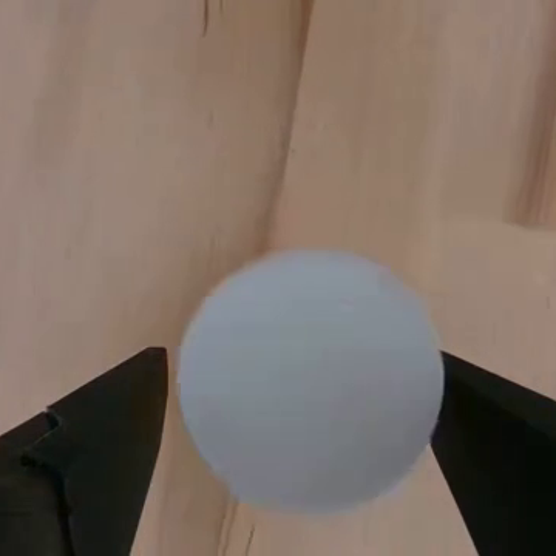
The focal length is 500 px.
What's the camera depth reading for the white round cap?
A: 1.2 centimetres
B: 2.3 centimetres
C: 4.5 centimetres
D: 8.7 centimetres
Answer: D
